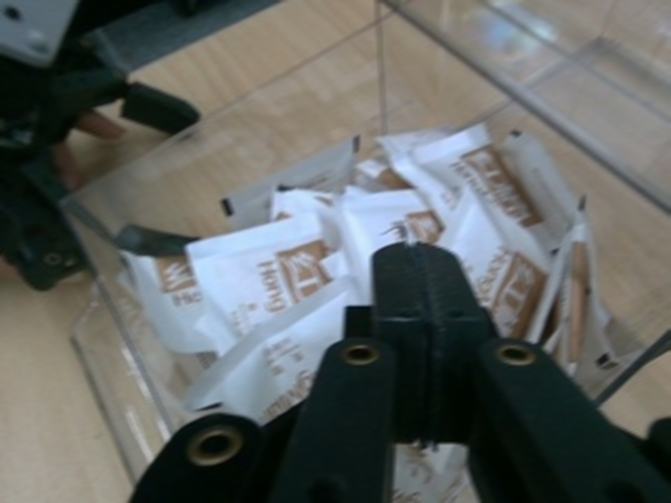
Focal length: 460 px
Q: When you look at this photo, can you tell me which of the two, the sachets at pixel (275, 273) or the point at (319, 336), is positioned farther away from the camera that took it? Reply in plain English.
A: The sachets at pixel (275, 273) is deeper.
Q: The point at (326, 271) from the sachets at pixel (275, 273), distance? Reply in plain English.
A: Just about 18 millimeters.
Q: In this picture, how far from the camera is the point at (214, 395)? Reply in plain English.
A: Its depth is about 130 millimeters.
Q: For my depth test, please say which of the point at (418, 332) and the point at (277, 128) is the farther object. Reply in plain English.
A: The point at (277, 128) is further.
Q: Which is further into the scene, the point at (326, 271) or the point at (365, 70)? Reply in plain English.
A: The point at (365, 70) sits farther back.
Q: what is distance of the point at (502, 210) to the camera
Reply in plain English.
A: The depth is 180 millimeters.
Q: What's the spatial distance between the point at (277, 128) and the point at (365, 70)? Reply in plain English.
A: Just about 46 millimeters.
